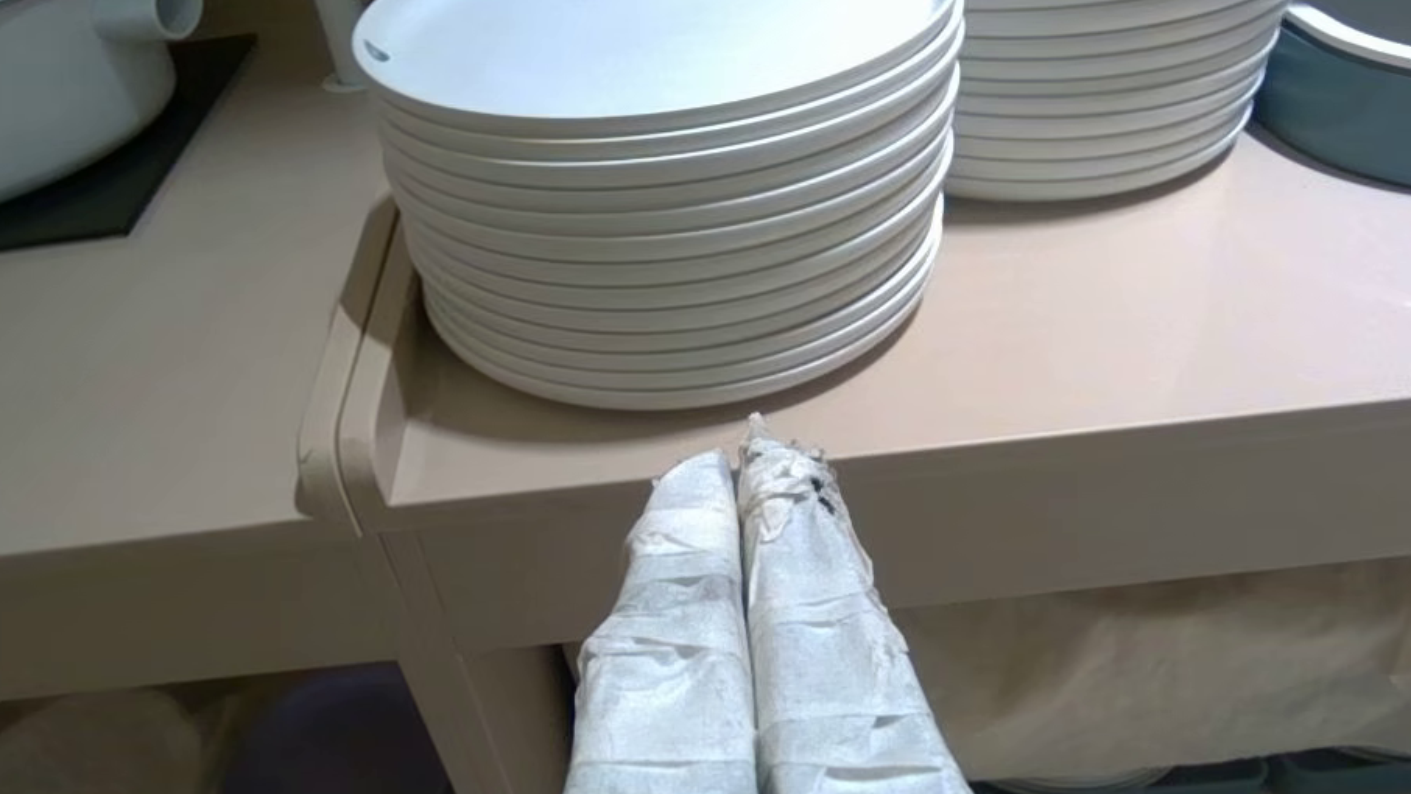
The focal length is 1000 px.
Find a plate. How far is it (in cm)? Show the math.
Position in the image: (577, 52)
Endpoints: (355, 51), (913, 51)
Size in pixels = 913 − 355 = 558 px
Physical size ≈ 20.3 cm
Distance from the camera = focal length × physical size / size in pixels = 1000 × 20.3 / 558 = 36.4 cm
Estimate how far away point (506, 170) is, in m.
0.331
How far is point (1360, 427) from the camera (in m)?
0.376
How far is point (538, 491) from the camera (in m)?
0.377
